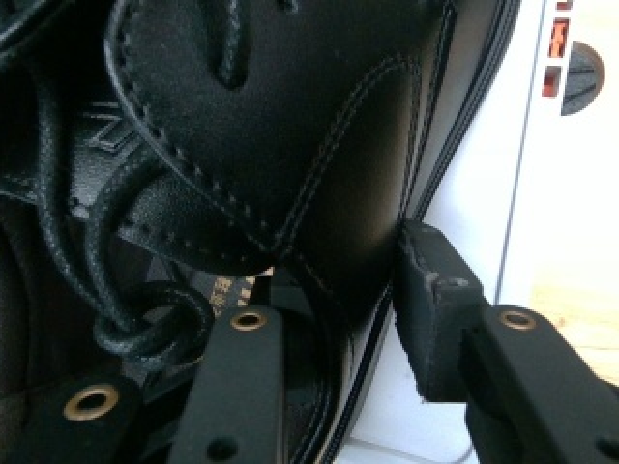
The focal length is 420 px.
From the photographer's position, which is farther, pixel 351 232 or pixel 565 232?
pixel 565 232

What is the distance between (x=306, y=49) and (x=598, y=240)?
282mm

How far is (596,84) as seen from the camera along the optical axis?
271 millimetres

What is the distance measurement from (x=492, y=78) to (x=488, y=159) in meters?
0.027

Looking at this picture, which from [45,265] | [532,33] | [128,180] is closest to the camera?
[128,180]

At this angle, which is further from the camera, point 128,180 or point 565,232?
point 565,232

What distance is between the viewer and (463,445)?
0.483 ft

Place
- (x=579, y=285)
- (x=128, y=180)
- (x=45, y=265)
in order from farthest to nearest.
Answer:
(x=579, y=285), (x=45, y=265), (x=128, y=180)

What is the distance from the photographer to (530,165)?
0.445 feet

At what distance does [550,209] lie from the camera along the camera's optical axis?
11.21 inches

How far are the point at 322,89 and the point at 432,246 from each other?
40mm

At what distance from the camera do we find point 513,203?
13.8 centimetres

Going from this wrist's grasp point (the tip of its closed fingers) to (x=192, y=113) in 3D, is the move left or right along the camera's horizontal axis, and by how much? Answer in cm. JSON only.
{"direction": "left", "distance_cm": 3.3}

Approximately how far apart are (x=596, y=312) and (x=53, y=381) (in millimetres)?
313

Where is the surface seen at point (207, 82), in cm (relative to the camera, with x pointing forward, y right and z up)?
(7.3, -1.7, 2.6)

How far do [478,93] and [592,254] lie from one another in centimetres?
20.6

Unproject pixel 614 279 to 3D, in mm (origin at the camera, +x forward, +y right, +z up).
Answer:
(275, 206, -32)

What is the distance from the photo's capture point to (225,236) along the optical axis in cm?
7.5

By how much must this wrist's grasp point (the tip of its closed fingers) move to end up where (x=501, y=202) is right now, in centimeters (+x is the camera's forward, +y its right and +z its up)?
(2.8, 5.2, 1.7)

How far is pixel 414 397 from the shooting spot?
153mm

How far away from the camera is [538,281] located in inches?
11.43

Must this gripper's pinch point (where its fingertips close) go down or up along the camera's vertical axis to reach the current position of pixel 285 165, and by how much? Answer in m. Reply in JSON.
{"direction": "up", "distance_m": 0.019}

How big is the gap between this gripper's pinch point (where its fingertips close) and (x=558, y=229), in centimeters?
23.5

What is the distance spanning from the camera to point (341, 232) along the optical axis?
0.248 ft

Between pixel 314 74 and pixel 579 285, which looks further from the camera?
pixel 579 285

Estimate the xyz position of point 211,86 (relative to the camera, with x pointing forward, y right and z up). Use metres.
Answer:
(0.073, -0.017, 0.025)
